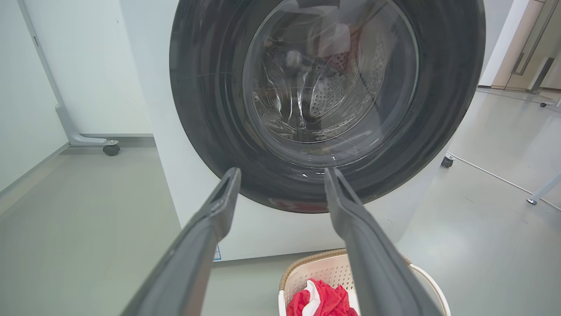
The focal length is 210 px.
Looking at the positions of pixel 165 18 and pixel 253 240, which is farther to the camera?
pixel 253 240

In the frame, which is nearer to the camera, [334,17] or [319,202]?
[334,17]

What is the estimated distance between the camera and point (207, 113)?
1.095 feet

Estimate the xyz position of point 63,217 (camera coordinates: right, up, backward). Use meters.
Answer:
(-0.704, -0.161, -0.660)

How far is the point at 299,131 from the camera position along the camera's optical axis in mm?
430

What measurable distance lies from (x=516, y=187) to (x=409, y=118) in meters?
1.22

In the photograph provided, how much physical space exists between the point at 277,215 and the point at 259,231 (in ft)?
0.22

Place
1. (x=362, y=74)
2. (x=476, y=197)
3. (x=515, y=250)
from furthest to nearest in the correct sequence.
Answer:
1. (x=476, y=197)
2. (x=515, y=250)
3. (x=362, y=74)

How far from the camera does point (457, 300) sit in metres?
0.55

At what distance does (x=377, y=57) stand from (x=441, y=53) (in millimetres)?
95

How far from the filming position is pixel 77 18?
0.72m

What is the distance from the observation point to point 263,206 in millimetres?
474

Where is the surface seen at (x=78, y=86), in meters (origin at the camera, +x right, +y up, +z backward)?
(-0.853, 0.345, -0.860)

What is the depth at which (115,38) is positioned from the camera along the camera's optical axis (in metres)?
0.77

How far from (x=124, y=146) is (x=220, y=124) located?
39.31 inches

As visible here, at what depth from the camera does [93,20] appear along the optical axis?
73.6 centimetres

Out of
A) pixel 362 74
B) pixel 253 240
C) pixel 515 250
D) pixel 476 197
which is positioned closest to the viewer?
pixel 362 74

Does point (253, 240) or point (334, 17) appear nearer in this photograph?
point (334, 17)

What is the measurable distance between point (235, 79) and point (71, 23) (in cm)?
90.0

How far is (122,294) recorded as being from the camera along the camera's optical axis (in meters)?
0.49

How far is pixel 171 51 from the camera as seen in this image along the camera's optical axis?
0.29 metres

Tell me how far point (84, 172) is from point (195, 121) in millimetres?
863

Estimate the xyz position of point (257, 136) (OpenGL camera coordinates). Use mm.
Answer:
(-41, 58, -390)
